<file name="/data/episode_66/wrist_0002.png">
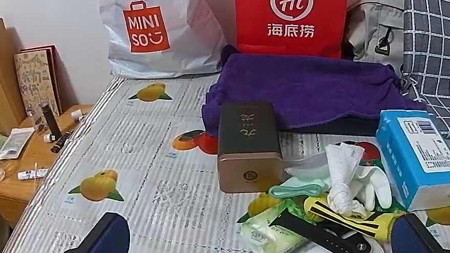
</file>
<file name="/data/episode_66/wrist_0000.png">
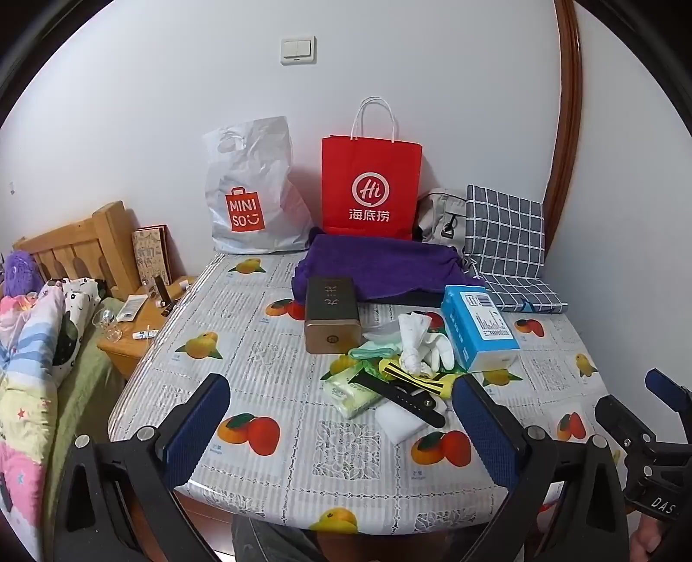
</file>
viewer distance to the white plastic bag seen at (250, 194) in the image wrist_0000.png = 0.498 m
